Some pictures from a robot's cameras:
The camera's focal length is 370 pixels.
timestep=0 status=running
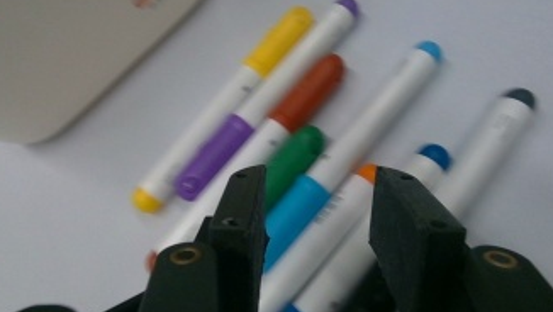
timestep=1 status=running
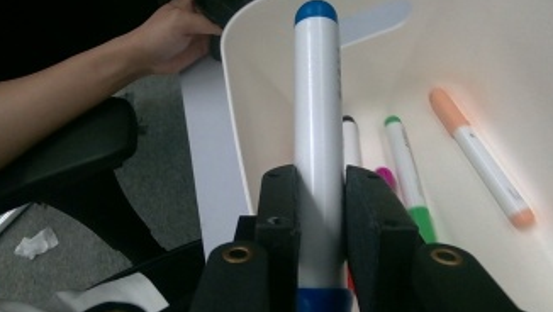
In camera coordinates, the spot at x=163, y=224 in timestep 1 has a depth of 45.4 in.
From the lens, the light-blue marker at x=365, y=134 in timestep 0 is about 6.6 in away.
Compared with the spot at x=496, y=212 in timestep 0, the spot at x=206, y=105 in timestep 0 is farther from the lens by 2.2 in.
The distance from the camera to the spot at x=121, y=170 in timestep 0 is 8.1 in.
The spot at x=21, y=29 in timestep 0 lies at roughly 6.5 in from the camera.
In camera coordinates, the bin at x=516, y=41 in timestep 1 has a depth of 9.2 in.
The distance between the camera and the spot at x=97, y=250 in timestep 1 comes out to 45.9 in.
